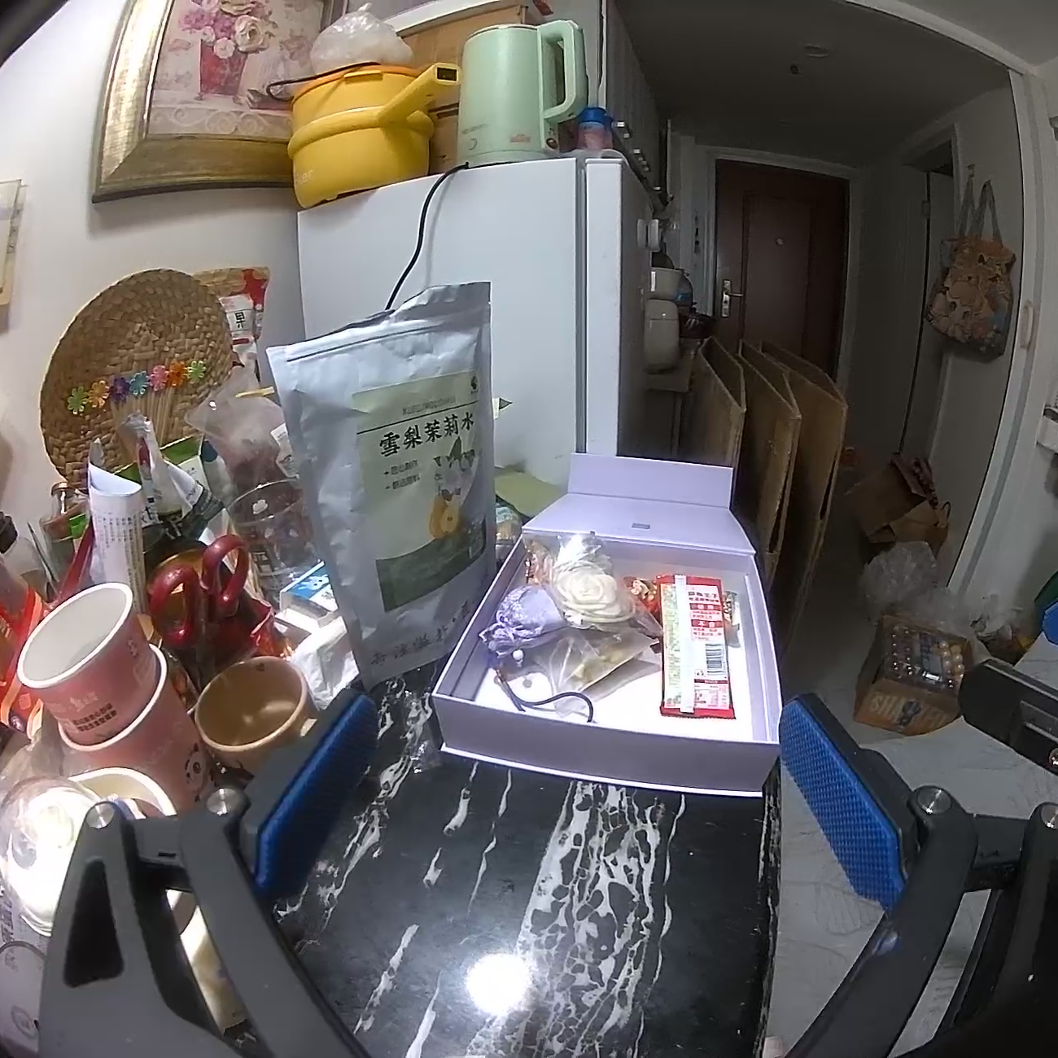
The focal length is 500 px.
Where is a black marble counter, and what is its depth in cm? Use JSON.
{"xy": [544, 896], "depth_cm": 23.5}
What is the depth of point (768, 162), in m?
2.278
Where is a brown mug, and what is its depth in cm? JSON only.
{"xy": [251, 720], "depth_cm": 28.8}
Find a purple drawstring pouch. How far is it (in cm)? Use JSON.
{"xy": [522, 622], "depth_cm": 36.9}
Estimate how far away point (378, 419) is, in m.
0.300
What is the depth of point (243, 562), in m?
0.260
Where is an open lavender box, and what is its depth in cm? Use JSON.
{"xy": [625, 754], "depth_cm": 28.7}
